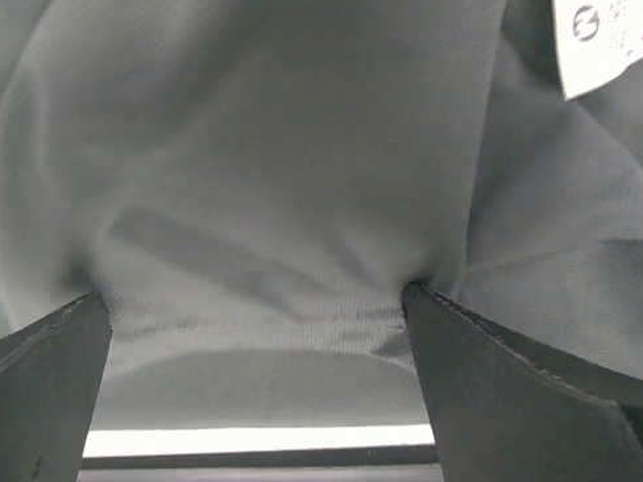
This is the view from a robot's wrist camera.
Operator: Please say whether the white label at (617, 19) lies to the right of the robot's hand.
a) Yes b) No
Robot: a)
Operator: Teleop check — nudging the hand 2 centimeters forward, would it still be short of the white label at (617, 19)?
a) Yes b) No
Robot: a)
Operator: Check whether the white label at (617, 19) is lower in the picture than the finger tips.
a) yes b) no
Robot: b)
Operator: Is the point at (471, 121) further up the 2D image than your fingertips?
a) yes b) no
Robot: a)
